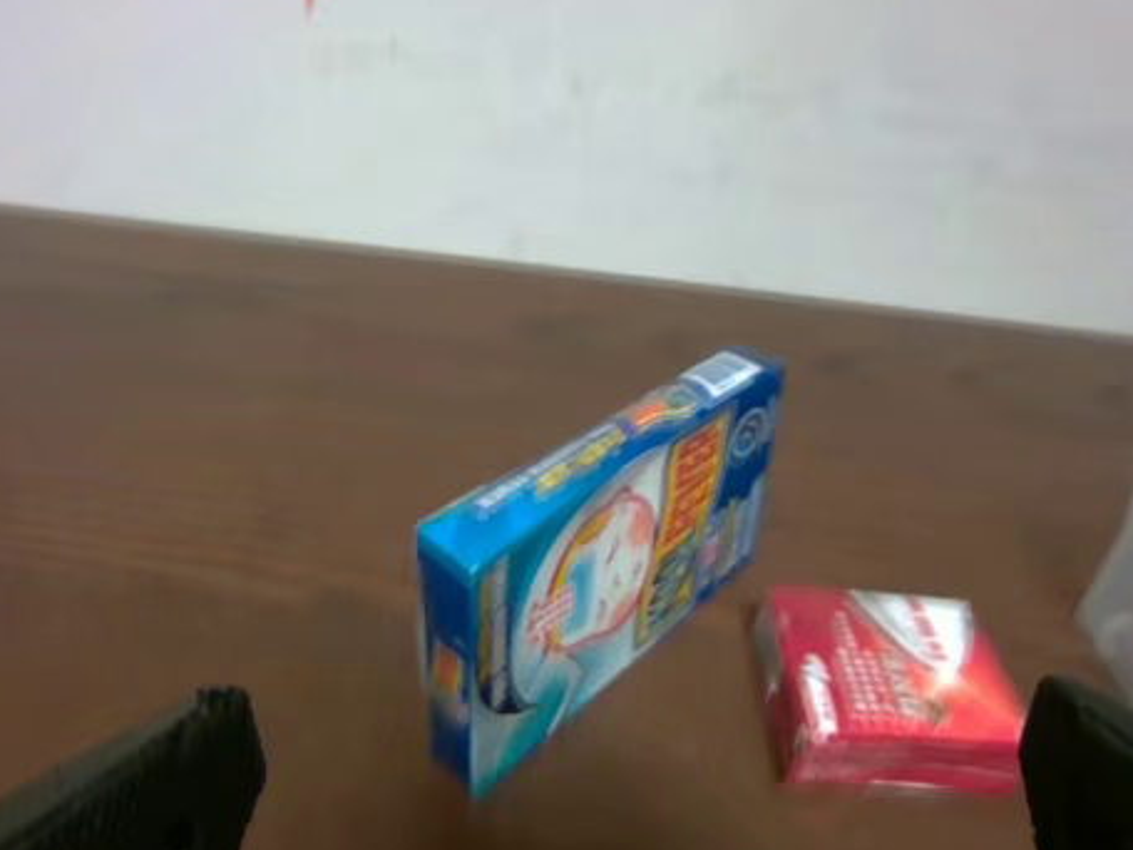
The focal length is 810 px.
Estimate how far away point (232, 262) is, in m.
0.568
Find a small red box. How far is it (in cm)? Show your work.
Position in the image: (895, 709)
Opposite edges: (768, 682), (1014, 695)
Span in pixels = sqrt((1014 - 768)^2 + (695 - 682)^2) = 246 px
Physical span ≈ 8.7 cm
Depth = focal length * physical span / span in pixels = 810 * 8.7 / 246 = 28.6 cm
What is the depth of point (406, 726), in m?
0.286
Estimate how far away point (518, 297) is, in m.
0.575
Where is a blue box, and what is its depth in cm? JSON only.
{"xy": [575, 557], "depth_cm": 25.8}
